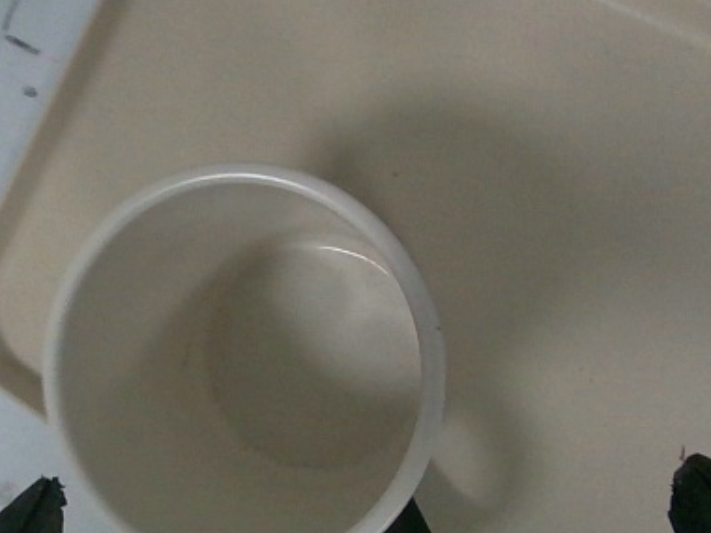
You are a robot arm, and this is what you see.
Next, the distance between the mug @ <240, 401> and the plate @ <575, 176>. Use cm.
It comes to 13.0 centimeters.
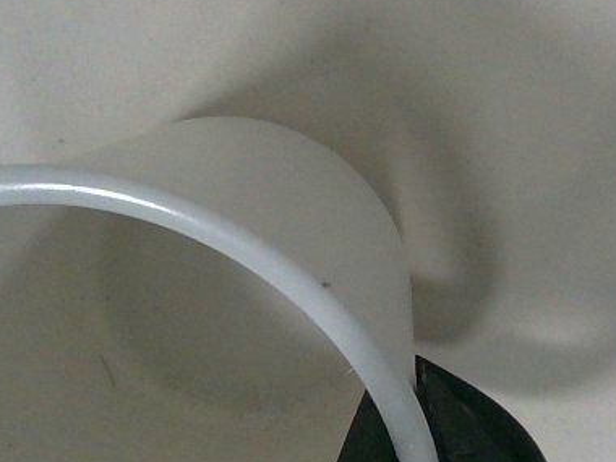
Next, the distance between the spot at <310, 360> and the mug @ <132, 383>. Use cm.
It comes to 4.8 centimeters.
